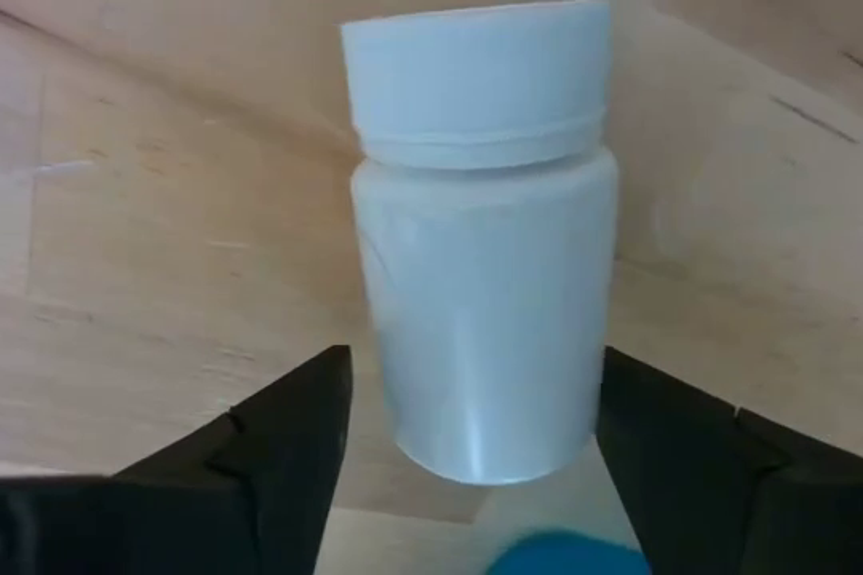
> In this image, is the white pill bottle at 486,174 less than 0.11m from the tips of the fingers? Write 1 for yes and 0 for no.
1
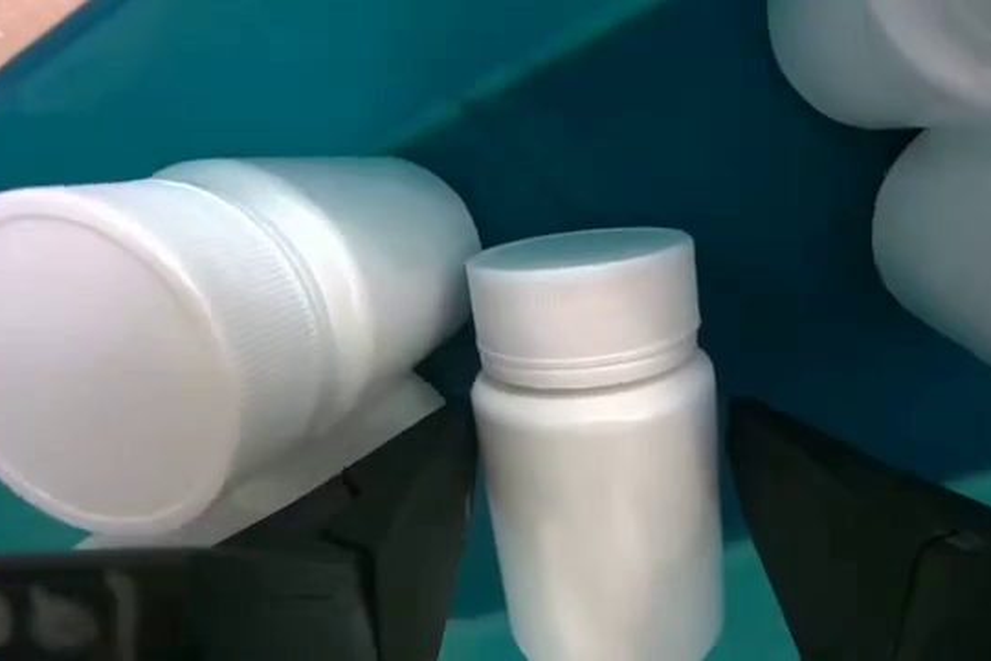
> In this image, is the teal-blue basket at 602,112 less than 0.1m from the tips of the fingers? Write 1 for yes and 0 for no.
1
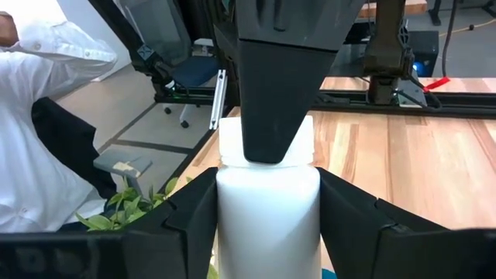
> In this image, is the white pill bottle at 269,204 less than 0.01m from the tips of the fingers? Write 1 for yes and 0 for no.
0
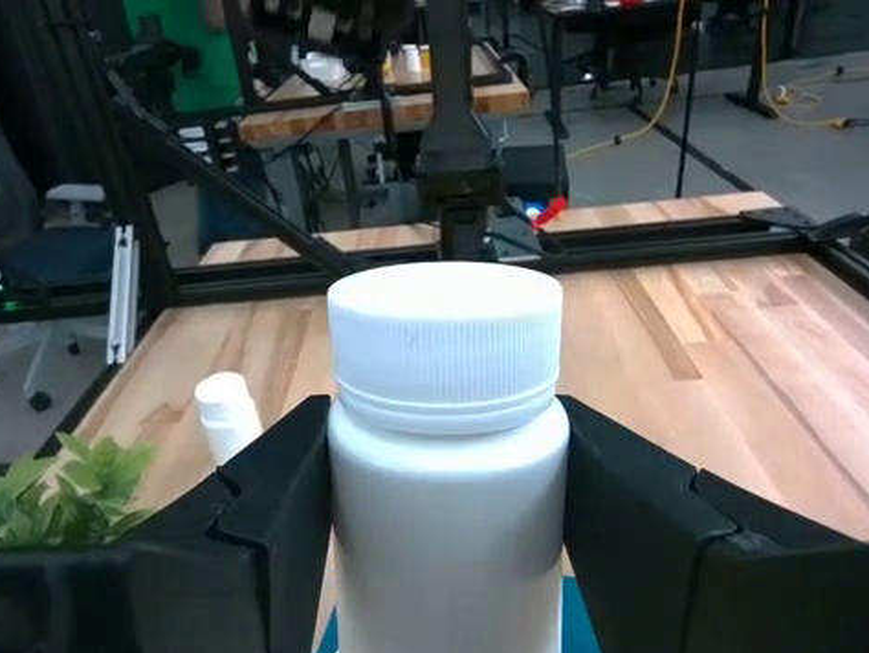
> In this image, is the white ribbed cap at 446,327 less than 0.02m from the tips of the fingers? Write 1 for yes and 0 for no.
0
